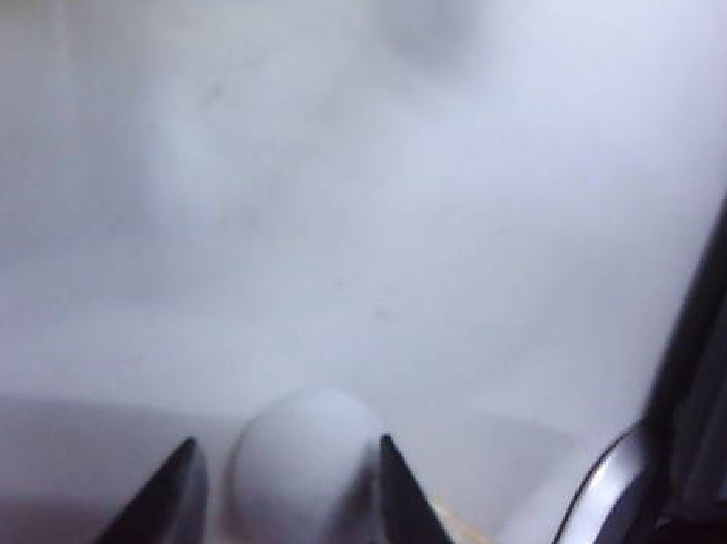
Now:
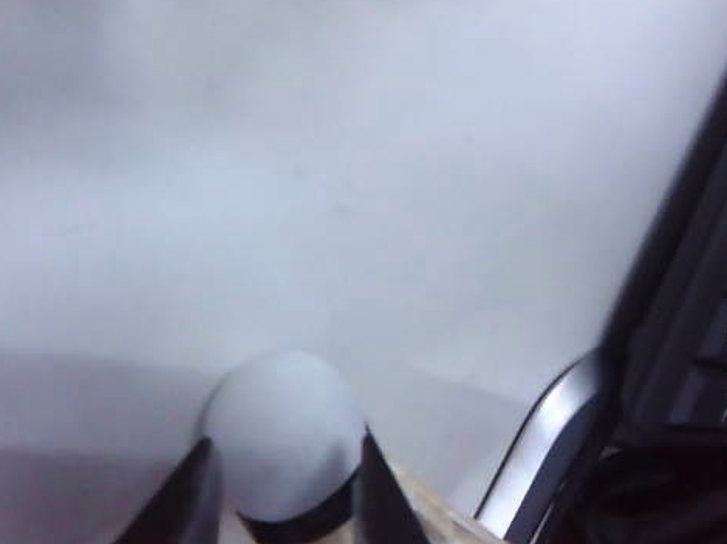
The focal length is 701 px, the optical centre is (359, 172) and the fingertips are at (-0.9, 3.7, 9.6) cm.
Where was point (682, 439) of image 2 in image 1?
out of view
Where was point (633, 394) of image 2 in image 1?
[681, 473]
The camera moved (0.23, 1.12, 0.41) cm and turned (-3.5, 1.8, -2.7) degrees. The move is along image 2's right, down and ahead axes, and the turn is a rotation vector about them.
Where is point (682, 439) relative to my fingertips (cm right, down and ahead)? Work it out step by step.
Match in image 1: out of view, so can't triangulate
Estimated depth: about 19.9 cm
Right of the camera = (x - centre x) * depth / focal length = (682 - 359) * 19.9 / 701 = 9.2 cm
Down from the camera = (y - centre y) * depth / focal length = (439 - 172) * 19.9 / 701 = 7.6 cm
Offset = (right, down, depth) - fingertips = (9.2, 7.6, 19.9) - (-0.9, 3.7, 9.6) = (10.1, 3.9, 10.3) cm
Between the fingers? no
